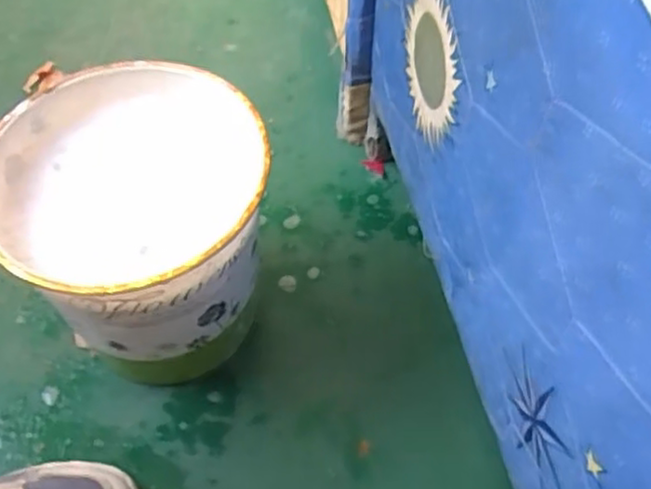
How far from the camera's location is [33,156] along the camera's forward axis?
1.846ft

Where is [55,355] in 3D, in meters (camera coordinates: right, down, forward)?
(-0.262, 0.106, 0.679)

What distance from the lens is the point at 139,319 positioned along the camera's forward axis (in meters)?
0.518

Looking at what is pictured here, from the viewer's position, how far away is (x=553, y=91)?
33.0 cm

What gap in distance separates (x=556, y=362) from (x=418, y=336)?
0.983 ft

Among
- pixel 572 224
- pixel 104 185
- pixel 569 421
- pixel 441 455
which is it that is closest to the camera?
pixel 572 224

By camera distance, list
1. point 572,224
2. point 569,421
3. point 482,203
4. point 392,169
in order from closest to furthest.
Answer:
point 572,224, point 569,421, point 482,203, point 392,169

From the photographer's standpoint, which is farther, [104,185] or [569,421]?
[104,185]

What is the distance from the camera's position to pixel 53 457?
625 millimetres

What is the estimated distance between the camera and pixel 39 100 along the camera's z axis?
1.830 feet

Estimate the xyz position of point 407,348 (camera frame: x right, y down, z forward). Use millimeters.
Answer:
(78, 98, 676)

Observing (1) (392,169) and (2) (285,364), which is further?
(1) (392,169)

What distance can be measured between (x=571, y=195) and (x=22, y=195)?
0.418 m

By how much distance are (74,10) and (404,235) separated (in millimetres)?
584

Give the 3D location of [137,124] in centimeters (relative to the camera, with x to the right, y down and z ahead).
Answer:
(-15.8, -10.1, 57.5)

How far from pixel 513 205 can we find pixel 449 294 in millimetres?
196

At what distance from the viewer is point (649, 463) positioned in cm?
30.9

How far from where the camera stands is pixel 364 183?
80.8 cm

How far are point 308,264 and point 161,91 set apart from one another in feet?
0.818

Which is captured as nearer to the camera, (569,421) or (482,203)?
(569,421)

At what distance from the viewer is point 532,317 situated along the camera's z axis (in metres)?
0.403

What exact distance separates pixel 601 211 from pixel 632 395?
8.1 centimetres

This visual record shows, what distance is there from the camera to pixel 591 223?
0.321 metres
